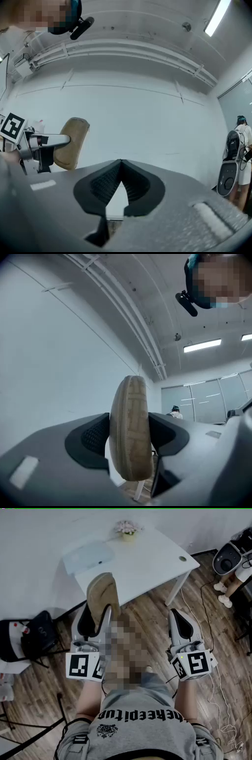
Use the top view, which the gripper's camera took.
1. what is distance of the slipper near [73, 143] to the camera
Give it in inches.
Roughly 8 inches
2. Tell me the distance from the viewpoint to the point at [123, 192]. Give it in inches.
Roughly 29 inches
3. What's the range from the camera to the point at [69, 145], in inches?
Roughly 7 inches
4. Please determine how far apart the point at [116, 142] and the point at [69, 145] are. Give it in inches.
Roughly 30 inches
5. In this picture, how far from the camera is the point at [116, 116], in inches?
Roughly 41 inches
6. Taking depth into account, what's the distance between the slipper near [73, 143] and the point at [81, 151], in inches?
Roughly 33 inches
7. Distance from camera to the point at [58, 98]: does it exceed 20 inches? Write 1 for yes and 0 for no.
1
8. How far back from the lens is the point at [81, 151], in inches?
Roughly 33 inches
